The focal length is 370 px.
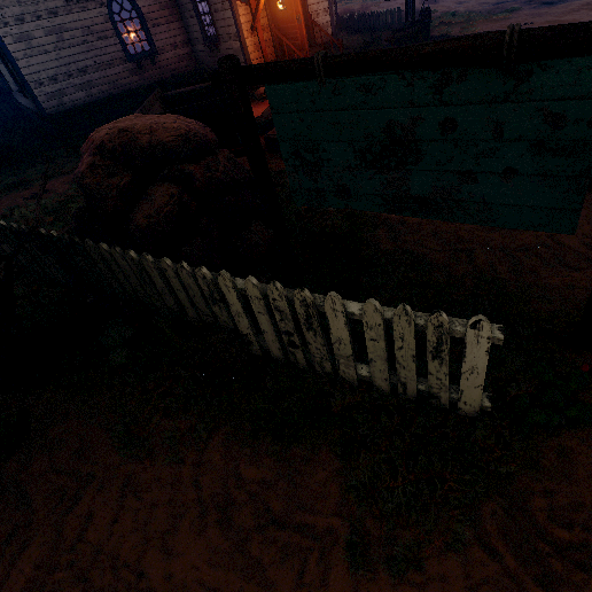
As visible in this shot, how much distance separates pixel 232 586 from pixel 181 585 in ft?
1.07

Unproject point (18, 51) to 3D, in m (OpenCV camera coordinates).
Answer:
(-8.70, -7.78, 11.48)

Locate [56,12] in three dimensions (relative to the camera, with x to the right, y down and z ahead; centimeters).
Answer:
(-766, -918, 1155)

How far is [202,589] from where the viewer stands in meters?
2.39

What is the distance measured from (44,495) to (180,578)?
142 cm

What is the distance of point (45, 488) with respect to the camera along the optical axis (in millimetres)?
3132

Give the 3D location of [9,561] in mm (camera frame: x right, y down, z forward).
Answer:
(-1984, 1831, 2808)

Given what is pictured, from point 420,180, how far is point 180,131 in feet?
10.5

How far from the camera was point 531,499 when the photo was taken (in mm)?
2278

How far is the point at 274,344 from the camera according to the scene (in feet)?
11.0

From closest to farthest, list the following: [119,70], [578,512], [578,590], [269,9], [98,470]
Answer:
[578,590] < [578,512] < [98,470] < [269,9] < [119,70]

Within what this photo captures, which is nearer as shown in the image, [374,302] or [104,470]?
[374,302]

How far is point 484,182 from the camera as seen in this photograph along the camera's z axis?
2.54m

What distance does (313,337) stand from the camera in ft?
9.74

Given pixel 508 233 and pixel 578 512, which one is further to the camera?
pixel 508 233

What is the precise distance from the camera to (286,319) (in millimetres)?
2993

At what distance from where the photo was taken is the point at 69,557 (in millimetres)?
2698

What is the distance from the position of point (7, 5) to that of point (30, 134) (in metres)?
5.66

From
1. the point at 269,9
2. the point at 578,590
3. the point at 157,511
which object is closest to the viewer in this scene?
the point at 578,590

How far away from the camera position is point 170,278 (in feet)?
11.7

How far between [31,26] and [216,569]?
1566 cm

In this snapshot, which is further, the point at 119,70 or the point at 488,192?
the point at 119,70

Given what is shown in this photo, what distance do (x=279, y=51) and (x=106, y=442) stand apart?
13.1 m
